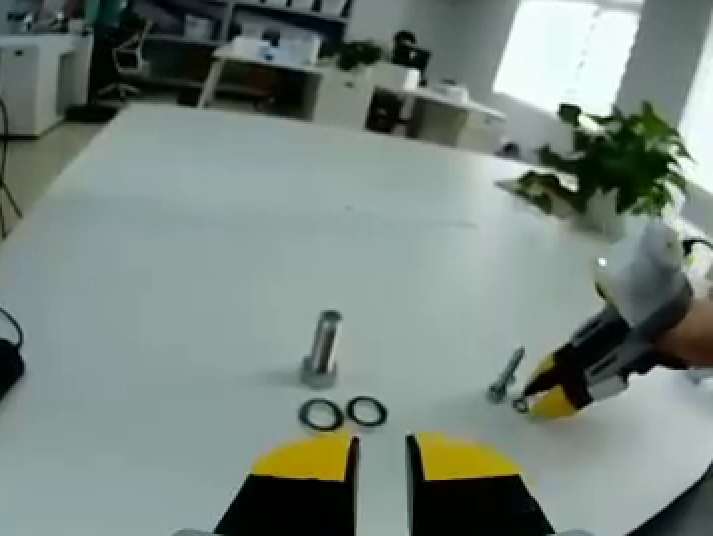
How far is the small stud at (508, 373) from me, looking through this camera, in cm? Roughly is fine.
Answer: About 36 centimeters.
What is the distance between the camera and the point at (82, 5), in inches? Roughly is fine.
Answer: About 124 inches.
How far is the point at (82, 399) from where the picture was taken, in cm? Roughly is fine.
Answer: About 26 centimeters.
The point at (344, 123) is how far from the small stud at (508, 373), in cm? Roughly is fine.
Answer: About 299 centimeters.
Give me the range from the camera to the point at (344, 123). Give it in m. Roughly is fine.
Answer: About 3.09 meters.
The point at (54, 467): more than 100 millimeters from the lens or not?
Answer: Yep.
